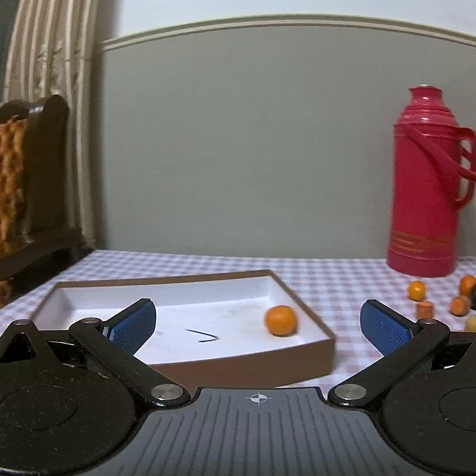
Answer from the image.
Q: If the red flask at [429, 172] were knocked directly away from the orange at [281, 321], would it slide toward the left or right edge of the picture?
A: right
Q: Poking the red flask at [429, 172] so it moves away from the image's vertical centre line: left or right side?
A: left
